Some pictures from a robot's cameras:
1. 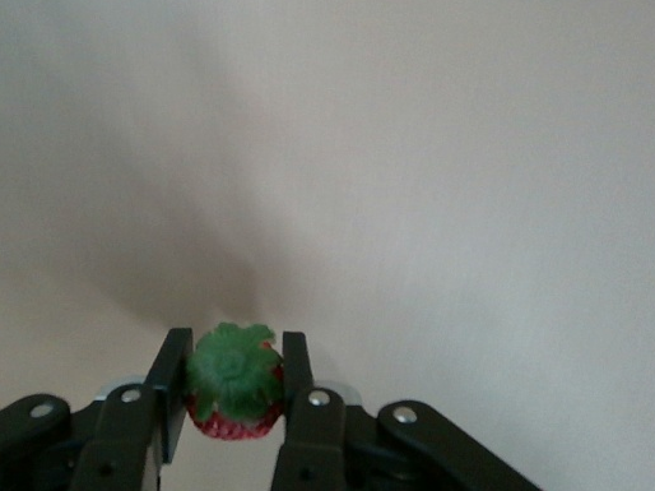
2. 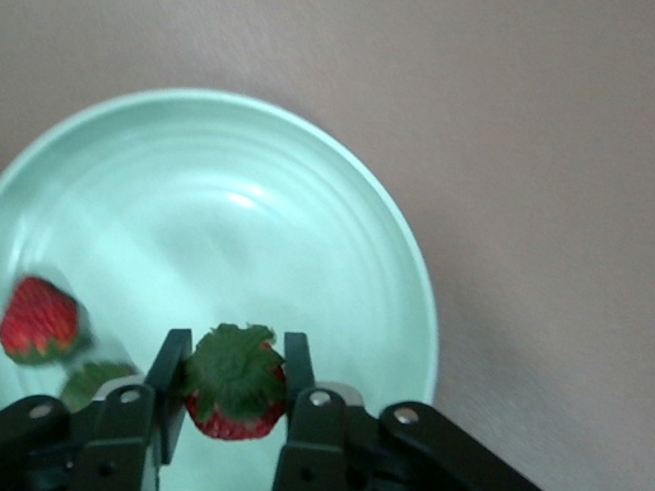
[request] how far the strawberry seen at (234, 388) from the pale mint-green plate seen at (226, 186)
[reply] 10.3 centimetres.
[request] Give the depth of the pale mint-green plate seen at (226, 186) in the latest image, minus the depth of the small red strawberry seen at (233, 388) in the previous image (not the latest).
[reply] 9.0 centimetres.
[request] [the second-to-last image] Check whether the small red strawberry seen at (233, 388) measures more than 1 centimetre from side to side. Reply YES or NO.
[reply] YES.
